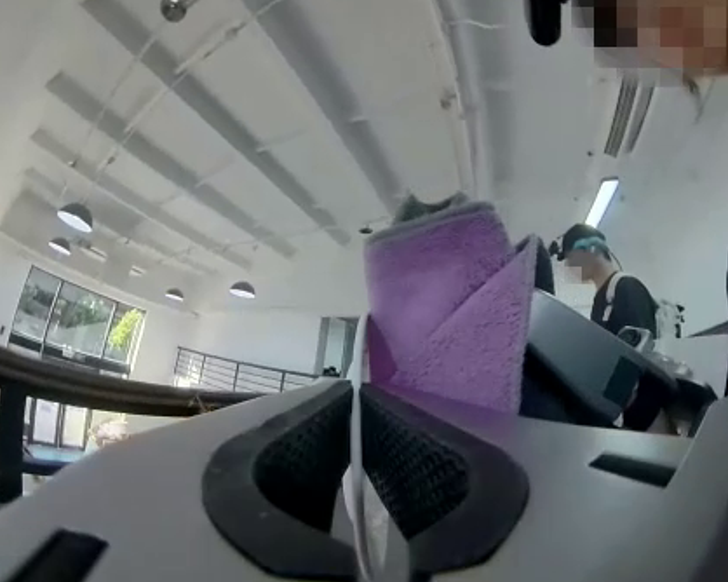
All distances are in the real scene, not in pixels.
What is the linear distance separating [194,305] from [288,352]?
12.524 feet

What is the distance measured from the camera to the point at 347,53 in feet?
5.97

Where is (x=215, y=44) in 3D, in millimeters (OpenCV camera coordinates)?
(-1498, -2428, 1714)

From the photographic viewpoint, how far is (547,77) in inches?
64.02

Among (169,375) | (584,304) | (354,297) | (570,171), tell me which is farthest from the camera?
(169,375)

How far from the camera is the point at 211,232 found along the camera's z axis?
5362mm

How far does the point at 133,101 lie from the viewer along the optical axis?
7.266ft

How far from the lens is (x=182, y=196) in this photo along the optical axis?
4.08m

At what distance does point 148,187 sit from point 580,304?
7.76 metres

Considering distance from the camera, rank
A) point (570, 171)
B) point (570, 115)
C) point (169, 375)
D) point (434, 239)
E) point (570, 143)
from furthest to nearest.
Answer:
point (169, 375)
point (570, 171)
point (570, 143)
point (570, 115)
point (434, 239)

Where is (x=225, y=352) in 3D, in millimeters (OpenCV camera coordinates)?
(-3438, 1626, 6143)

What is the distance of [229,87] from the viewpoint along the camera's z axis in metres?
2.26

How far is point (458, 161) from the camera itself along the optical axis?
8.919 ft

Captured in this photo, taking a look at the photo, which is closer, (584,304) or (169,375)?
(584,304)

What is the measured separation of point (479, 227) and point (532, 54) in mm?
2717

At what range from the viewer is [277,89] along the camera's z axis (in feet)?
7.54

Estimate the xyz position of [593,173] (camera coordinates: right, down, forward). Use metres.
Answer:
(2.942, -1.384, 2.539)

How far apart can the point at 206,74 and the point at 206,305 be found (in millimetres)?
6244

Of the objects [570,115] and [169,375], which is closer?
[570,115]

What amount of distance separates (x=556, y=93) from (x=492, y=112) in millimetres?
666

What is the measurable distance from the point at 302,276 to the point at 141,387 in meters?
5.54

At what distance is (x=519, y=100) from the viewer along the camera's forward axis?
192.3cm

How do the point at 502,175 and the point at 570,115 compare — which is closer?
the point at 570,115
